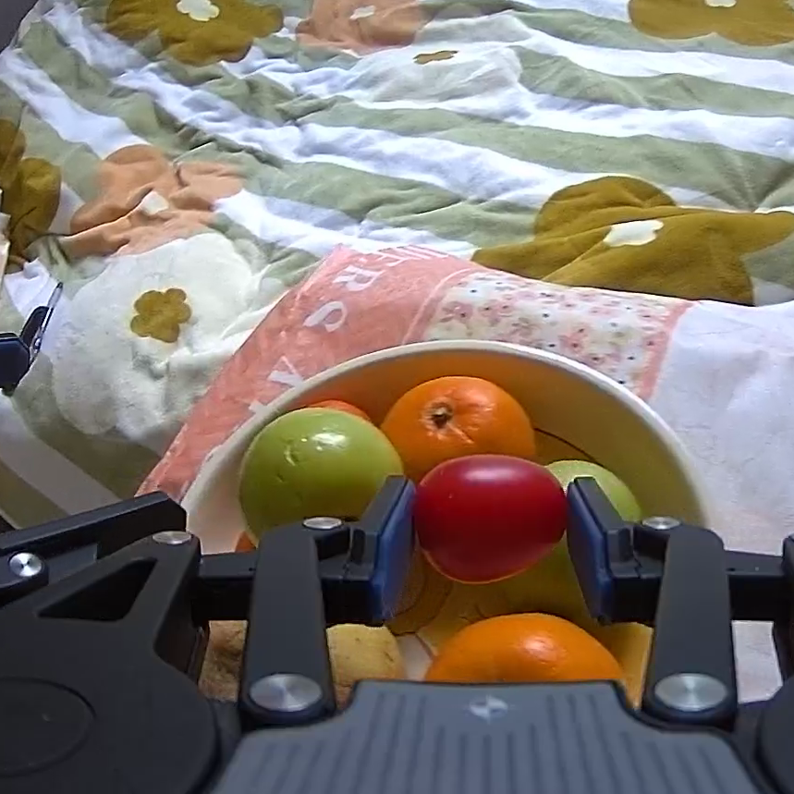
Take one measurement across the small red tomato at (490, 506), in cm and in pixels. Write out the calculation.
Physical span ≈ 2.7 cm
Endpoints: (490, 455), (490, 581)
Span in pixels = 581 - 455 = 126 px
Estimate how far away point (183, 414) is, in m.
0.571
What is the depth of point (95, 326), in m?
0.629
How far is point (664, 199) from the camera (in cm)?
66.2
